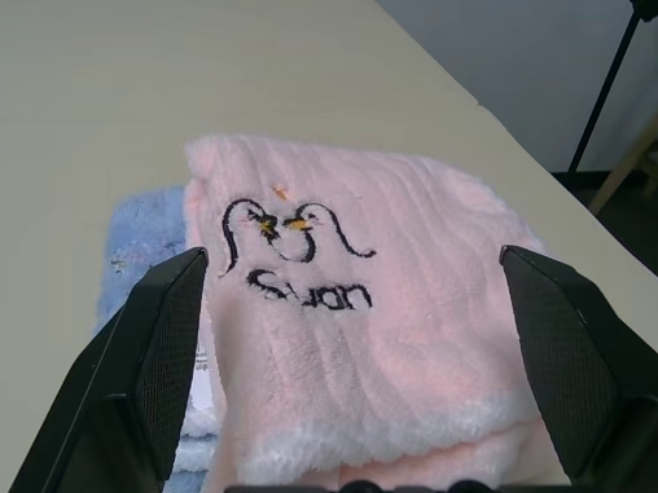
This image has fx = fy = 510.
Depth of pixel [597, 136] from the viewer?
156.4 centimeters
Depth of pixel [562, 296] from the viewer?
9.9 centimeters
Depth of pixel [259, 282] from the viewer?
16.8 centimeters
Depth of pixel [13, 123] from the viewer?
37.2 centimeters
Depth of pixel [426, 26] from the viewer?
113.8 centimeters
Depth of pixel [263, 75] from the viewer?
49.1 centimeters
